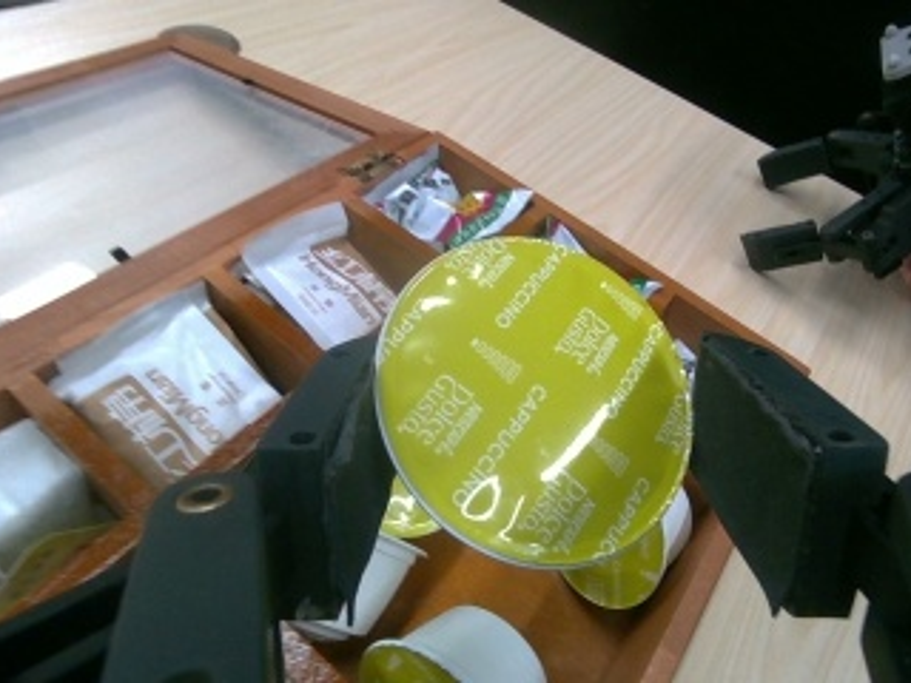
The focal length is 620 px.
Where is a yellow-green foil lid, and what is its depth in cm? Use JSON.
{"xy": [530, 385], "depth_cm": 9.5}
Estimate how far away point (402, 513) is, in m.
0.19
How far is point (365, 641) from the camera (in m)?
0.18
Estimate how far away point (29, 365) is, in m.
0.17
